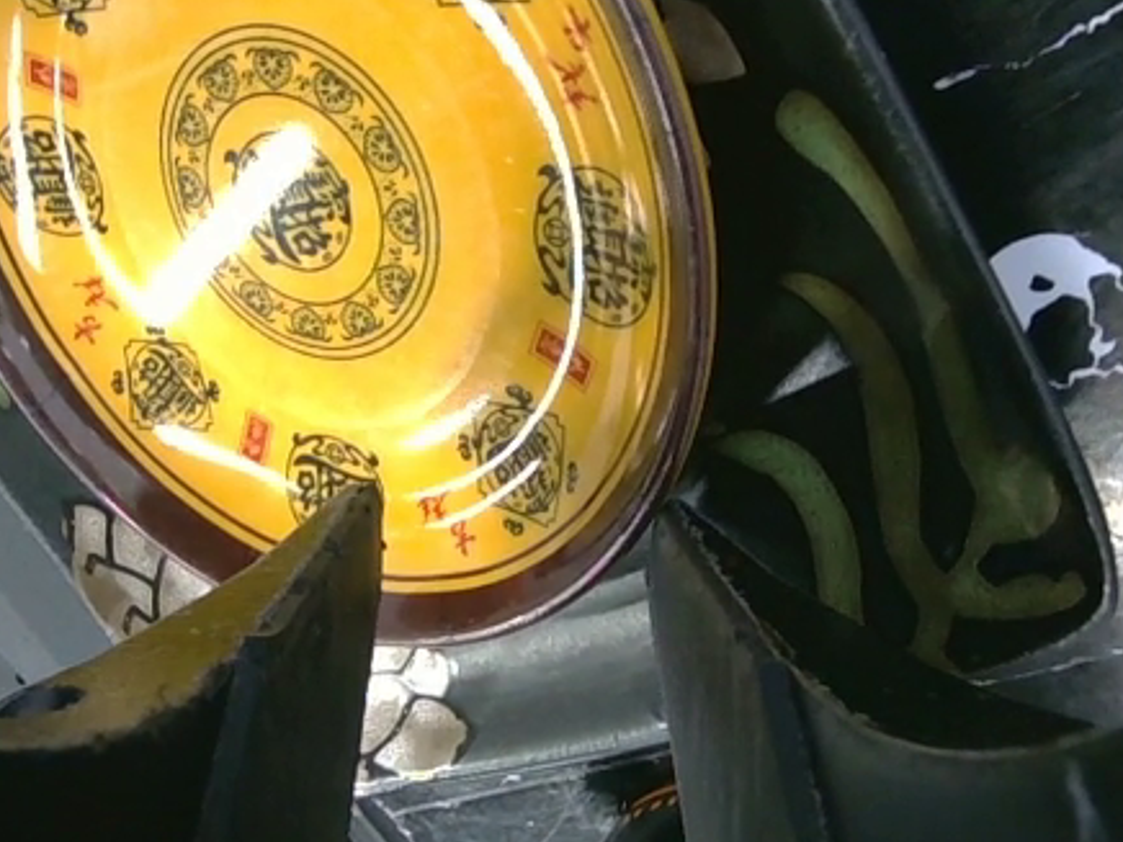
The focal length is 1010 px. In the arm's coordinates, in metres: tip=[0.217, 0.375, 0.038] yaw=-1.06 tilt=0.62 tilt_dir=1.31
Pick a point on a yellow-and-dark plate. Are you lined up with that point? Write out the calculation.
Yellow-and-dark plate: at (287, 96)
Where the gripper would land if it went straight down: (546, 477)
Error right in the picture: about -0.044 m
Error up in the picture: about 0.056 m
Picture right, in the arm's axes = (cos(yaw), sin(yaw)) = (cos(-1.06), sin(-1.06)) = (0.489, -0.872)
Picture up, in the arm's axes = (-sin(yaw), cos(yaw)) = (0.872, 0.489)
Move = error right * picture right + error up * picture up = -0.044 * (0.489, -0.872) + 0.056 * (0.872, 0.489) = (0.027, 0.066) m
New position = tip + move = (0.217, 0.375) + (0.027, 0.066) = (0.244, 0.441) m
Distance to move = sqrt(0.027^2 + 0.066^2) = 0.071 m
Lined up (within 0.02 m)? 0.071 >= 0.02, so no
